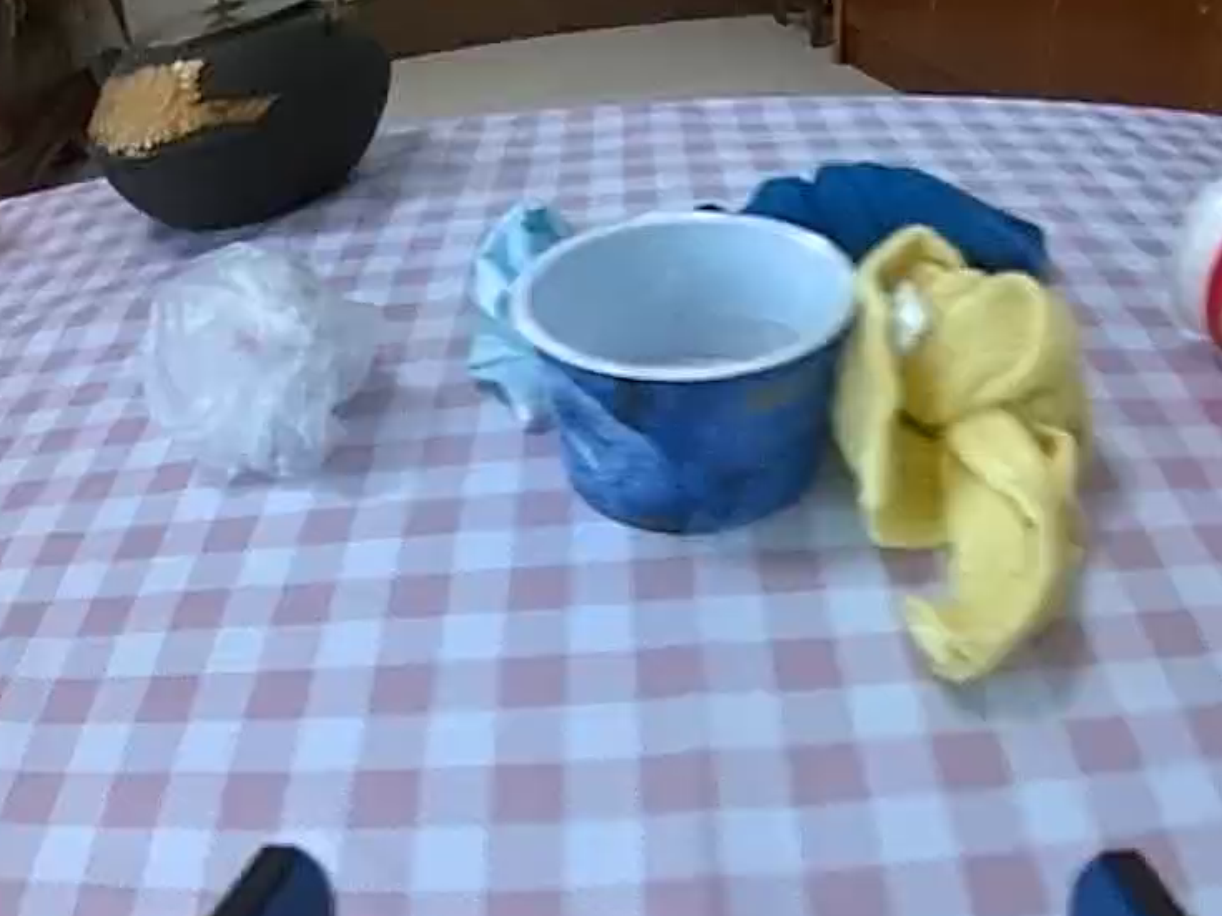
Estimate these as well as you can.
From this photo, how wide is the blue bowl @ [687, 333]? That'd be about 6.4 cm.
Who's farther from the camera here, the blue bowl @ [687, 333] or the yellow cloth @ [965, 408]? The blue bowl is deeper.
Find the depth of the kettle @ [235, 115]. Estimated at 35.8 cm.
